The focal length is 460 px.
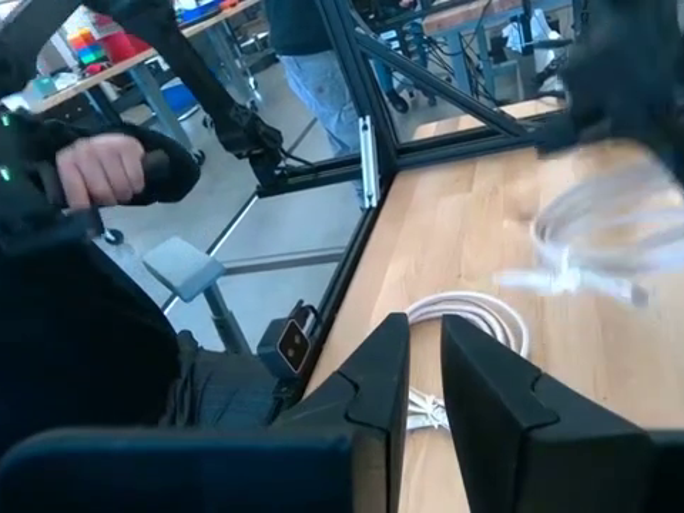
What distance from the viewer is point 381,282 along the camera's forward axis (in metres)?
0.572

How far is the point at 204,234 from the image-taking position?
299.0 cm

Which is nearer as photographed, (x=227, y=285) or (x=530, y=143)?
(x=530, y=143)

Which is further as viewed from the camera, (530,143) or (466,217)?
(530,143)

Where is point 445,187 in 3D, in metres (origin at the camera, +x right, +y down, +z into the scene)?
(0.160, -0.106, 0.700)

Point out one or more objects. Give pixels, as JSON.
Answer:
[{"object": "handle", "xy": [156, 161]}]

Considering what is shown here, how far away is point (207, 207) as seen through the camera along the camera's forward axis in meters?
3.342

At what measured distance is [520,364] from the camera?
0.077 m

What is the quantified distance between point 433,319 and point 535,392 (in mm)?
428

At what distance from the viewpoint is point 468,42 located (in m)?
1.878

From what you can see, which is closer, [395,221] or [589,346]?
[589,346]

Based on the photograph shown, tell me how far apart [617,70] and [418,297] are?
0.337 m

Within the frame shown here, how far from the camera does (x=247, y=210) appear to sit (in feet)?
10.223

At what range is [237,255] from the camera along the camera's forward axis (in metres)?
2.647

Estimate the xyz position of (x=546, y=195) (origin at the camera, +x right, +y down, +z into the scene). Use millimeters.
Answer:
(268, -79, 582)

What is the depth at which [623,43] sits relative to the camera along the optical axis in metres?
0.215

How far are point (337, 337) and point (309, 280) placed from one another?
165.6cm

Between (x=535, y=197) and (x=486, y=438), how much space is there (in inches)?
22.65
